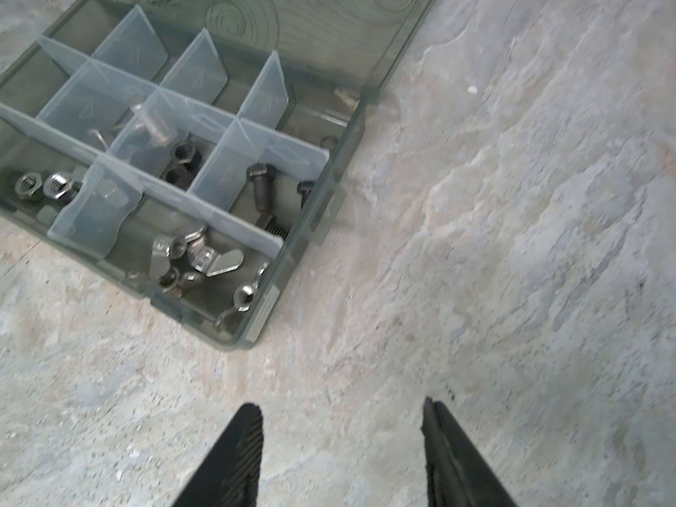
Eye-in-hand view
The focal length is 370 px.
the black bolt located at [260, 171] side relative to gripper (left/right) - Left
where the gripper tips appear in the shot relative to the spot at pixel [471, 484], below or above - Above
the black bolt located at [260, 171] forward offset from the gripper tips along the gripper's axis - 21 centimetres
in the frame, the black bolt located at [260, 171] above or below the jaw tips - Above
